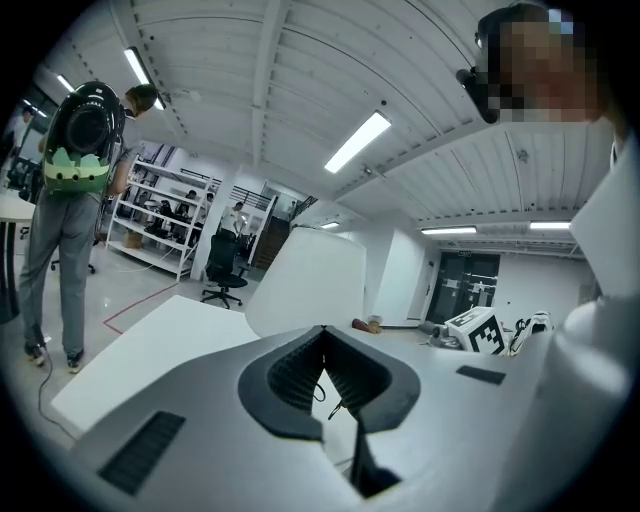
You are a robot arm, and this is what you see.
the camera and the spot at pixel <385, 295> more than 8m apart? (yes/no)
No.

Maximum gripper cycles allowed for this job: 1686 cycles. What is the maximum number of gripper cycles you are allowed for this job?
The maximum is 1686 cycles.

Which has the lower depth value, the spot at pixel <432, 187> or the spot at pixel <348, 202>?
The spot at pixel <432, 187>.

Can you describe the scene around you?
I'm in a bright indoor workspace with a white ribbed ceiling and long light fixtures. A person stands on the left, white shelving and a black office chair are further back, and another person with a pixelated face is close by at the upper right. My gripper is at the bottom of the view, near some white surfaces.

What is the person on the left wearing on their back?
They are wearing a dark, shiny backpack with a green section at the bottom.

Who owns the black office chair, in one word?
Unknown

